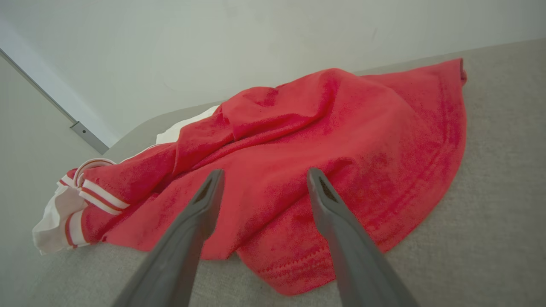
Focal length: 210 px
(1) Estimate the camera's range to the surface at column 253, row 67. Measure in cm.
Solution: 48.8
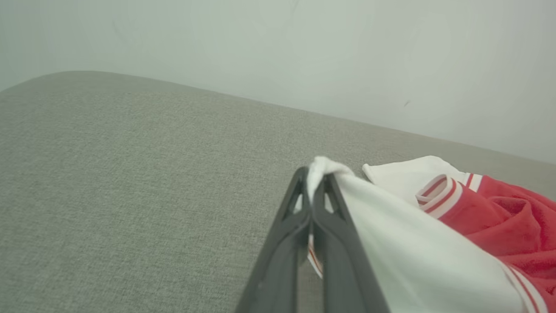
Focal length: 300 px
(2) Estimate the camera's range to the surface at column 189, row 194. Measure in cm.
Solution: 25.8
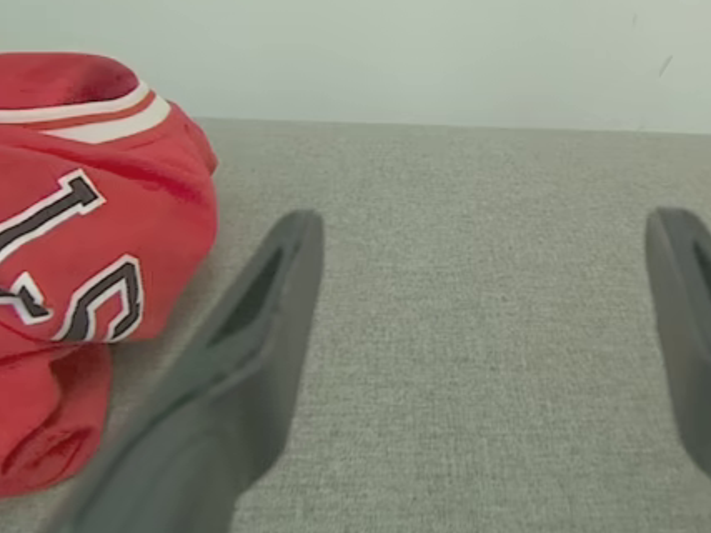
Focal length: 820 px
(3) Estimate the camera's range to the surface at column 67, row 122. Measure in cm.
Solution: 28.8
